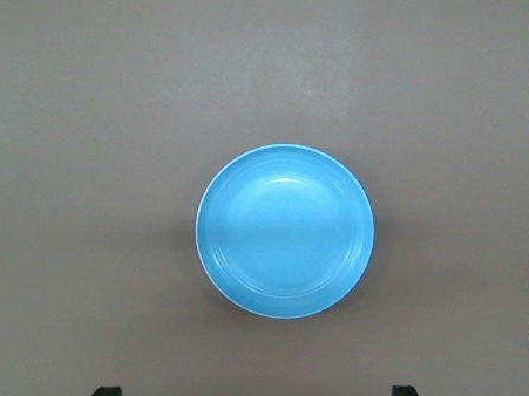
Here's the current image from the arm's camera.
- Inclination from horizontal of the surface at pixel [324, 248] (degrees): 3
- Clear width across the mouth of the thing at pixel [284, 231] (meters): 0.185
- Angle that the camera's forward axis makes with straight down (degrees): 7
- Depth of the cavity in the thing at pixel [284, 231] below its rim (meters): 0.020
